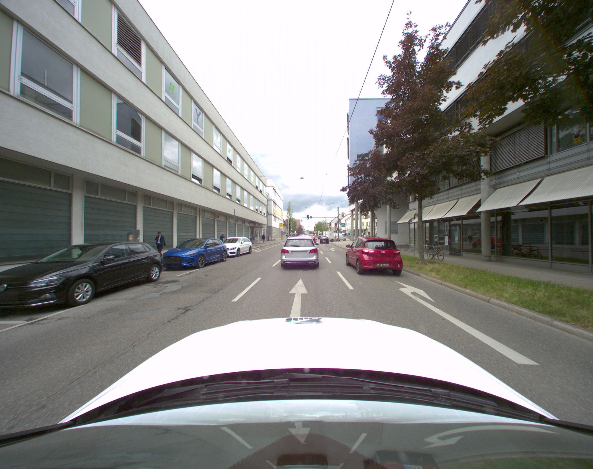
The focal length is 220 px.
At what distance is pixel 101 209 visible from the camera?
1035 centimetres

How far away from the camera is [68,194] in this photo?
29.4 ft

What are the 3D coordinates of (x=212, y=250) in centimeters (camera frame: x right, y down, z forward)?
(-478, 91, 1206)

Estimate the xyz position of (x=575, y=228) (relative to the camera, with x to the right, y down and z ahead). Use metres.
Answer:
(18.72, -0.34, 15.13)

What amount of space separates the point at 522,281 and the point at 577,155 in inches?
258

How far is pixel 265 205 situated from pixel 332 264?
36560mm

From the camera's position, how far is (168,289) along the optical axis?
6563 millimetres

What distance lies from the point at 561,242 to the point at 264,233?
42672 millimetres

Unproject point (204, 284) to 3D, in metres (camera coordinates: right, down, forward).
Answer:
(-3.07, 1.60, 7.08)

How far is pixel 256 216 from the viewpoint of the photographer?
124 feet

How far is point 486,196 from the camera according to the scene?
12336mm

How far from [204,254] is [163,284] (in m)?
4.12

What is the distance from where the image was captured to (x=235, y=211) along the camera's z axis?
26828 millimetres

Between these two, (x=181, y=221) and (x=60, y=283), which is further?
(x=181, y=221)

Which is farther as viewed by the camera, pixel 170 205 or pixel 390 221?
pixel 390 221

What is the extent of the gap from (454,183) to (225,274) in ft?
55.7

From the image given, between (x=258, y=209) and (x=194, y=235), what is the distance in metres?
21.3

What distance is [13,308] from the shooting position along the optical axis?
4.77m

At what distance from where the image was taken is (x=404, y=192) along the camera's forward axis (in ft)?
34.6

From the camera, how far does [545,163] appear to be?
9.87 metres

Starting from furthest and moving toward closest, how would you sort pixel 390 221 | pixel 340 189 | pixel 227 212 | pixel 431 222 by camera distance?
pixel 390 221 > pixel 227 212 > pixel 340 189 > pixel 431 222

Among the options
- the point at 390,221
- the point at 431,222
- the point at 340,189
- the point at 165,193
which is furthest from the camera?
the point at 390,221

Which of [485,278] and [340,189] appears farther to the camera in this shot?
[340,189]
